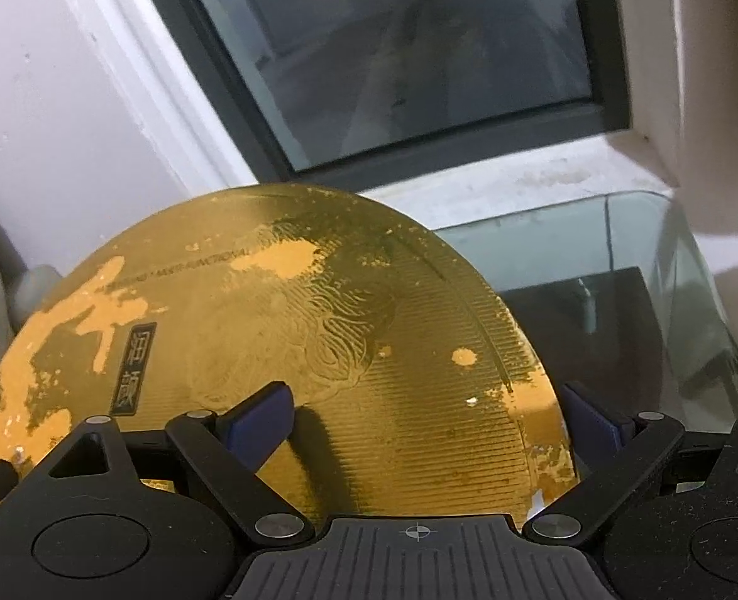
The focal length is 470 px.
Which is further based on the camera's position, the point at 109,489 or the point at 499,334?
the point at 499,334

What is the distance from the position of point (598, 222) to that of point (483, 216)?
127 millimetres

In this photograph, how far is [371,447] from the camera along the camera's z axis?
128mm

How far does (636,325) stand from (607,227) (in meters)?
0.122

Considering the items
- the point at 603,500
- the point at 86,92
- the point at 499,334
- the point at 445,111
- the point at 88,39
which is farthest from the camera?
the point at 445,111

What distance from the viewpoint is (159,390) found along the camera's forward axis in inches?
6.72

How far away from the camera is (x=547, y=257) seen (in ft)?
1.479

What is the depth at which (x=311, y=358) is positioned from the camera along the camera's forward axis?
15.2 centimetres

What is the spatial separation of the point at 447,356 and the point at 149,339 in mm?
130

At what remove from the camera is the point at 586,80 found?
466mm

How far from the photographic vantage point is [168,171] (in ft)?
1.594

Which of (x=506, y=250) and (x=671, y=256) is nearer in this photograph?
(x=671, y=256)

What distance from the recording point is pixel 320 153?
0.597 metres

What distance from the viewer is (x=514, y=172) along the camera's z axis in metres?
0.517

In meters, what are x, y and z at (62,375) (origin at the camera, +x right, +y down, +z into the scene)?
(-0.156, 0.038, 0.198)

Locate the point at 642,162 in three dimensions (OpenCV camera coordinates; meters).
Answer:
(0.306, -0.157, 0.450)

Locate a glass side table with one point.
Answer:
(601, 263)

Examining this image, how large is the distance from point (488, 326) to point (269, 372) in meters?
0.074
